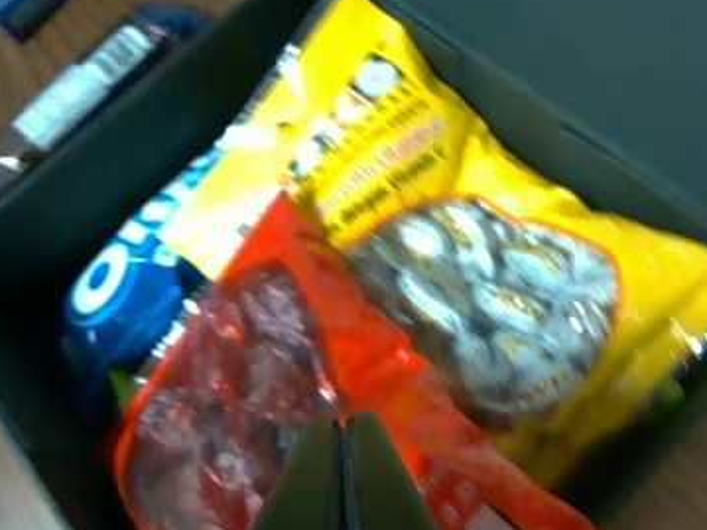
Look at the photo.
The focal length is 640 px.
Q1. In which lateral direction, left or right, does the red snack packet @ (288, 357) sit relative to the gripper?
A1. Left, judging by the image.

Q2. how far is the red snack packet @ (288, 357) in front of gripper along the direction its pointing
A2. Around 0.061 metres to go.

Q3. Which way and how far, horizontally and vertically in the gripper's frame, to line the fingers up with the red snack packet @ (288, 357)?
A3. Shift 0.011 metres left and 0.025 metres down.

